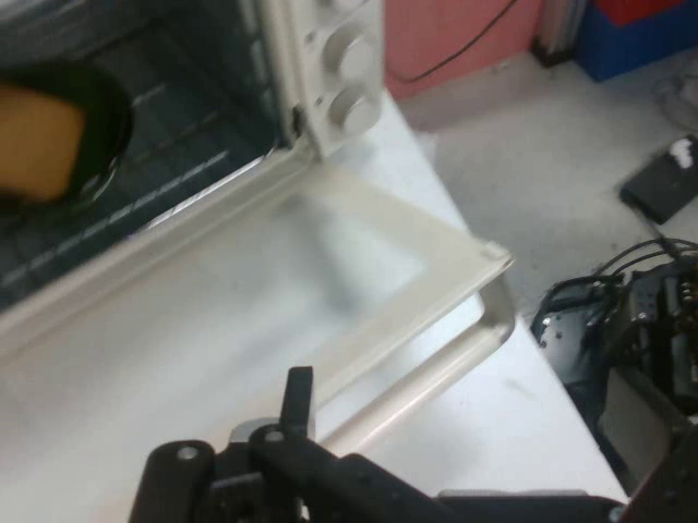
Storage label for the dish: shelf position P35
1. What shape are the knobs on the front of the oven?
The knobs are round.
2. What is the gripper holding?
Nothing that can be seen
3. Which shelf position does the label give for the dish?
The label gives shelf position P35 for the dish.
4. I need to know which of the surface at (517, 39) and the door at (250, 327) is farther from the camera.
surface at (517, 39)
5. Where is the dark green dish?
The dark green dish is on the wire rack inside the toaster oven.
